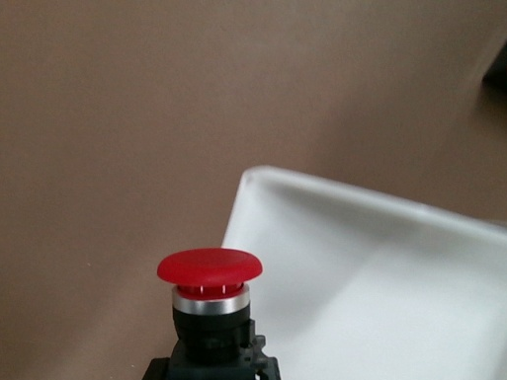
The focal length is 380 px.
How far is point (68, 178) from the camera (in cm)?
35.2
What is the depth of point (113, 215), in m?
0.358
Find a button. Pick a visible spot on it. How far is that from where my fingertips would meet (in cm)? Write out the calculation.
Where the fingertips would meet: pixel (213, 377), depth ≈ 16.4 cm
Button: pixel (210, 272), depth ≈ 13.3 cm
Ahead = object depth − fingertip depth = 13.3 − 16.4 = -3.1 cm
Right of the fingertips ≈ 0.1 cm
Down from the fingertips ≈ -4.8 cm
Straight-line distance = √(ahead² + right² + down²) = √((-3.1)² + 0.1² + (-4.8)²) = 5.7 cm
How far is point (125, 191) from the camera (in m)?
0.355
